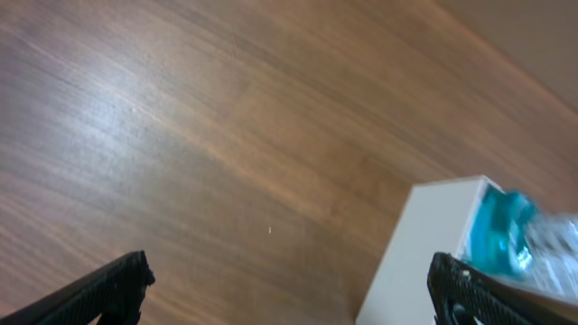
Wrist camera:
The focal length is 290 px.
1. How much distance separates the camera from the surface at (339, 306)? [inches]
12.8 inches
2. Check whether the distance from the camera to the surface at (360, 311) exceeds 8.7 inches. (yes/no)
Yes
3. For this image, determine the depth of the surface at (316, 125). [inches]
13.9 inches
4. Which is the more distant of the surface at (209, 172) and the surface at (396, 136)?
The surface at (396, 136)
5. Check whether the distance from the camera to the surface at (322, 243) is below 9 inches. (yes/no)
No
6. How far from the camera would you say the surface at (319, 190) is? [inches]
13.4 inches
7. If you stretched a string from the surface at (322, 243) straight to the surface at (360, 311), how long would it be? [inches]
3.5 inches
